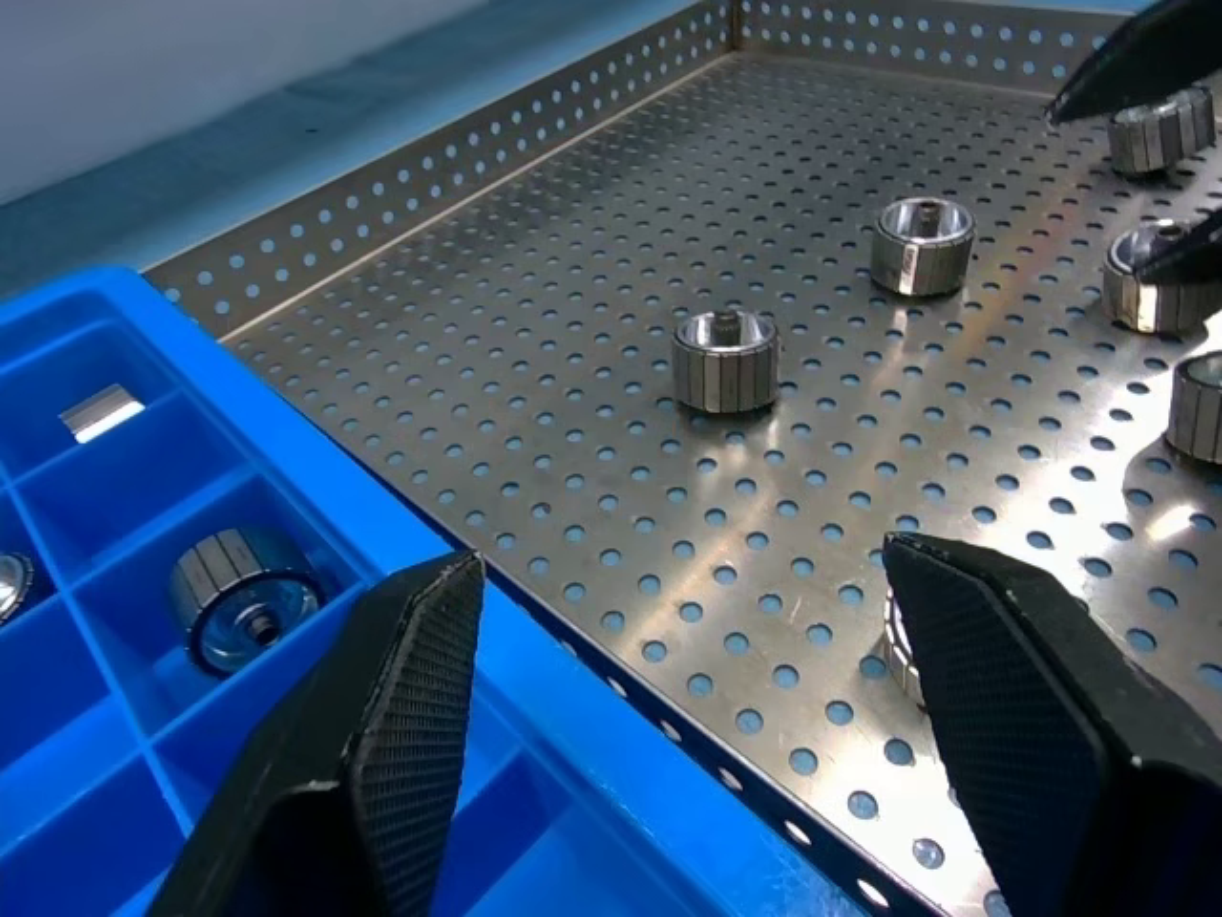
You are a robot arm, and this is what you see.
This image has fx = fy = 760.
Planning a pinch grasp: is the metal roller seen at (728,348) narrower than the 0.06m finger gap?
Yes.

